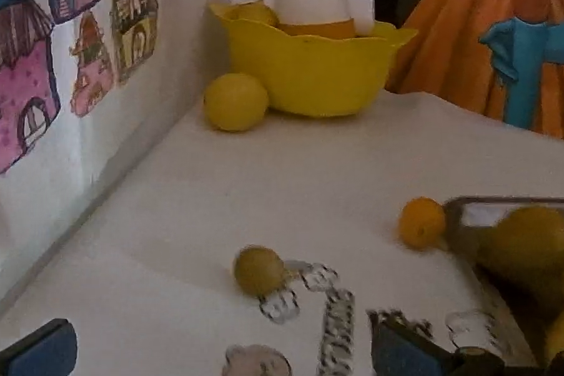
At a constant speed, which of the lemon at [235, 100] or the orange at [423, 216] would the camera reach later if heading straight for it?

the lemon

If the robot must push one through a tight opening, which is the safer choice, the orange at [423, 216] or the lemon?

the orange

First claim: the lemon is closer to the camera than the orange at [423, 216]. Second claim: the orange at [423, 216] is closer to the camera than the lemon. Which should be rejected, the second claim or the first claim?

the first claim

To drag a cursor across this photo from the orange at [423, 216] to the lemon, which way would you move the mouse, left or right?

left

If a tool sweeps the lemon rightward in the camera image, does the lemon get closer to the orange at [423, 216]?

yes

Would a computed width ratio of the orange at [423, 216] over the lemon below one be a mistake?

no

